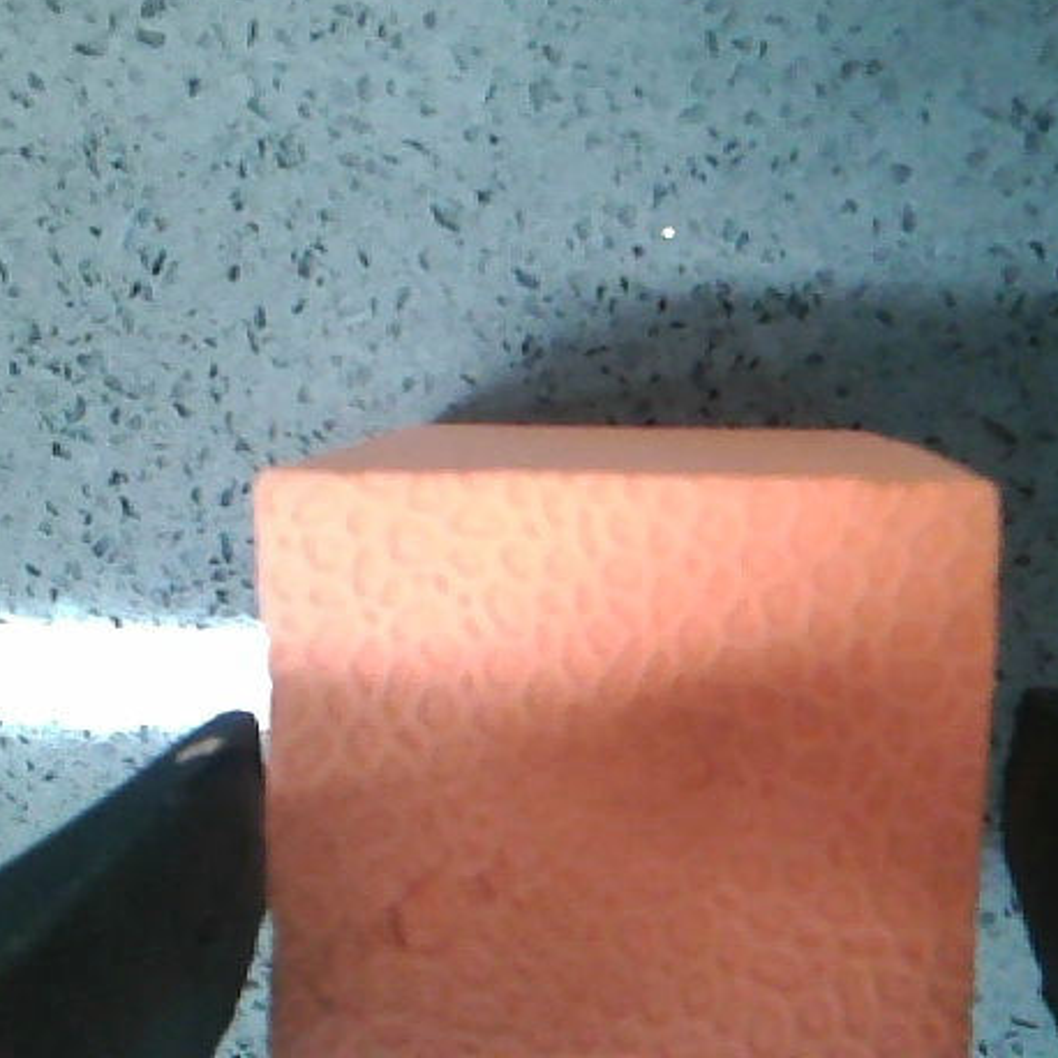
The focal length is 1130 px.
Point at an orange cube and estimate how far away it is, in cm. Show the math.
Position in the image: (634, 698)
Edge pixels: (271, 741), (987, 741)
Apparent size = 987 − 271 = 716 px
Physical size ≈ 5.8 cm
Distance = focal length × physical size ÷ apparent size = 1130 × 5.8 ÷ 716 = 9.2 cm
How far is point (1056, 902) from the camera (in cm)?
10.4
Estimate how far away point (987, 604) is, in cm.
9.1
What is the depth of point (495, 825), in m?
0.09
